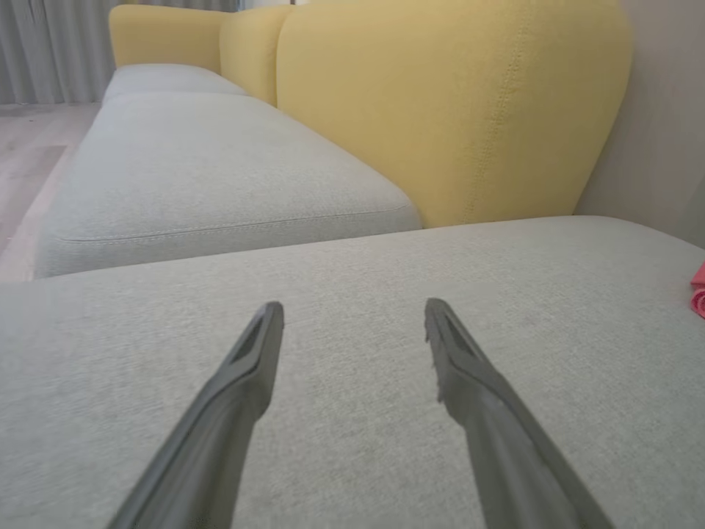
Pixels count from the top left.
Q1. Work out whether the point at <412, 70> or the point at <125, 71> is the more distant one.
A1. The point at <125, 71> is more distant.

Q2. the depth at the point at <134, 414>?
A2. 173 millimeters.

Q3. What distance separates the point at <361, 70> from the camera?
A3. Around 810 millimeters.

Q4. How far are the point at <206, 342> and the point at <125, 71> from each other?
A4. Straight line: 2225 millimeters.

